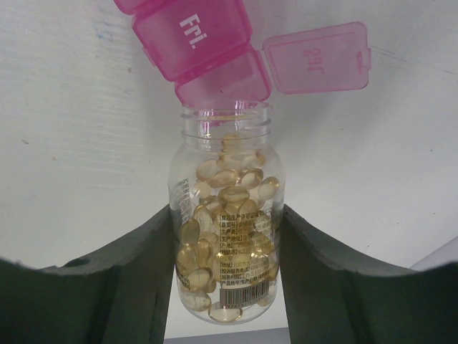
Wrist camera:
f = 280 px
Width of the bottle please. Use centimetres. Just the number. 4.8
longest dimension the bottle
Use centimetres. Just the number. 9.7
